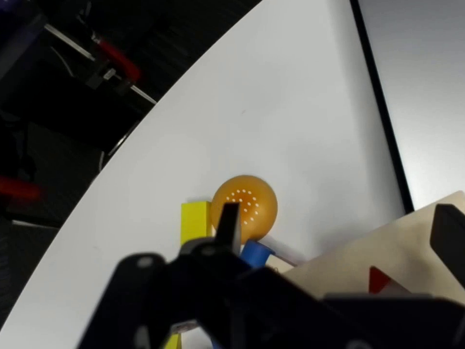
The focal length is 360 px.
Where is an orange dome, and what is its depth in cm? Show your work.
Position in the image: (246, 190)
Opposite edges: (217, 190), (272, 224)
Size in the image = sqrt((272 - 217)**2 + (224 - 190)**2) = 65 px
Actual size ~ 6.7 cm
Depth = focal length * actual size / size in the image = 360 * 6.7 / 65 = 37.1 cm
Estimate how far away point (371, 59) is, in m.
0.336
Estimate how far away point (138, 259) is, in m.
0.107
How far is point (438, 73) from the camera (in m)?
0.307
